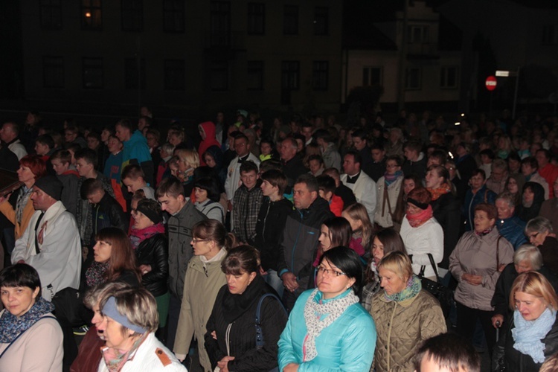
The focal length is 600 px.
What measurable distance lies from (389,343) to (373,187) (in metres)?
4.78

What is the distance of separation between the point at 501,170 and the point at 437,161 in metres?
1.34

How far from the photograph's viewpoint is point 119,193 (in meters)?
8.41

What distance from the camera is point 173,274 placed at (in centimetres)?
634

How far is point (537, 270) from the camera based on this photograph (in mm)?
5578

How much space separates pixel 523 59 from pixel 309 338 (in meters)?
52.1

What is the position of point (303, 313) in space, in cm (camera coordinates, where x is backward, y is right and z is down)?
(-420, 17, 89)

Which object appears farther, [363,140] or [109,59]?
[109,59]

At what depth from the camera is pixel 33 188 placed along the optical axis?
643 centimetres

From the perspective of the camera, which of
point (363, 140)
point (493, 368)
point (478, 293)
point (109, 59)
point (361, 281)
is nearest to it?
point (361, 281)

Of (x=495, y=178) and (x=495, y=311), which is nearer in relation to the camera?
(x=495, y=311)

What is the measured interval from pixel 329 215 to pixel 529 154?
822cm

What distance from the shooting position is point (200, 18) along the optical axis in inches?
1447

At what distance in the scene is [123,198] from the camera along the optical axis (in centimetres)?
860

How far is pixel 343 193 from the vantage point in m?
8.49

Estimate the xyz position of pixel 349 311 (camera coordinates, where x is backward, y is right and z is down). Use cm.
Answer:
(-403, 47, 84)

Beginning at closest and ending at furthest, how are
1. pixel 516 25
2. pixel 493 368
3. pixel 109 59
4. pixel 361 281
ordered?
pixel 361 281
pixel 493 368
pixel 109 59
pixel 516 25

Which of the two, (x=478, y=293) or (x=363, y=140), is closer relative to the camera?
(x=478, y=293)

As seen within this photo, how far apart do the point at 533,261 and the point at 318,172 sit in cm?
475

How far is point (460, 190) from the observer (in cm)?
1052

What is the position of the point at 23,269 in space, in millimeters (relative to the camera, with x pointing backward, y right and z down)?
(-4547, -1926, 631)

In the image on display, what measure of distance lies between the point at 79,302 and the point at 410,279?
277 centimetres

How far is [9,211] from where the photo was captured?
7.88 metres
